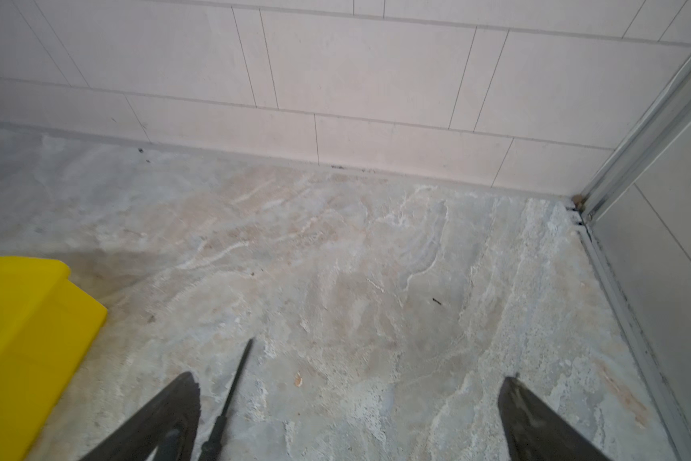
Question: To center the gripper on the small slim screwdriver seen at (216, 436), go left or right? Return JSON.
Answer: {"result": "left"}

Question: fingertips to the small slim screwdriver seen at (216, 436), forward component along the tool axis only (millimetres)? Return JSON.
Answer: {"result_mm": 71}

